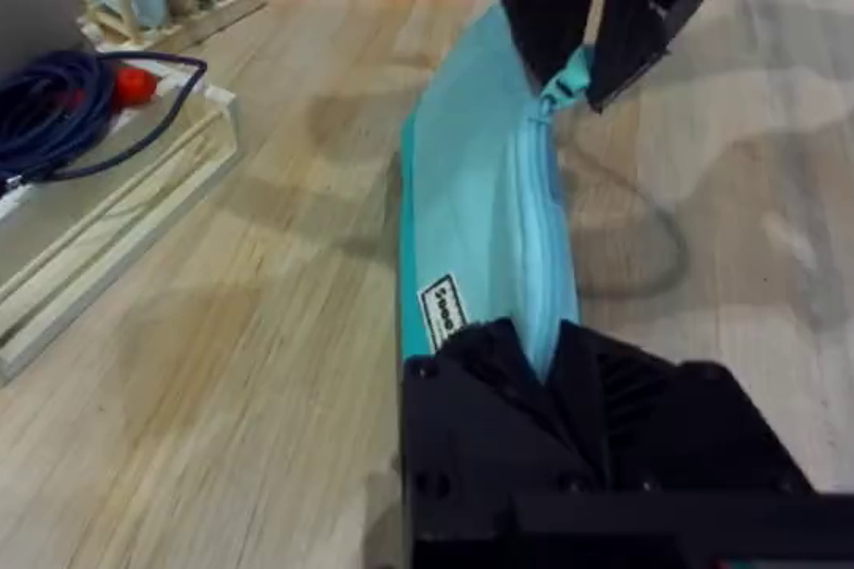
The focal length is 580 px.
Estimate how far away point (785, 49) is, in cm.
45.9
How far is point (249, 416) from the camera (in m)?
0.25
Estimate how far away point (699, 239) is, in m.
0.33
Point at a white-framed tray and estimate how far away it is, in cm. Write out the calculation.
Location: (67, 223)
Edges: (44, 183), (114, 280)
Apparent span = √((114 − 44)² + (280 − 183)²) = 120 px
Real span ≈ 5.5 cm
Distance = focal length × real span ÷ apparent span = 580 × 5.5 ÷ 120 = 26.6 cm
